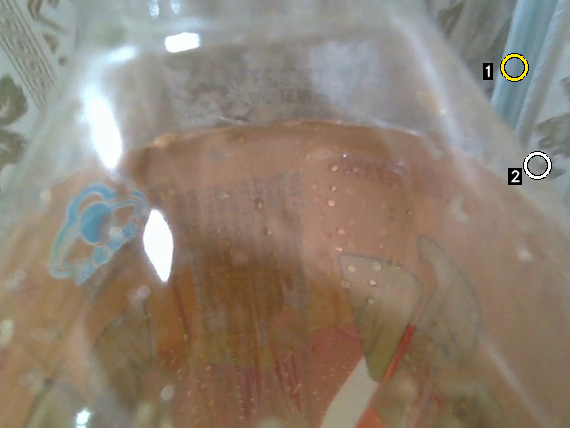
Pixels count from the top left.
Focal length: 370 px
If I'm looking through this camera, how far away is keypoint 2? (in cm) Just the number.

59

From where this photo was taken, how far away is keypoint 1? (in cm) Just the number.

52

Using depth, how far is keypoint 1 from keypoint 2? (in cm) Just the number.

17

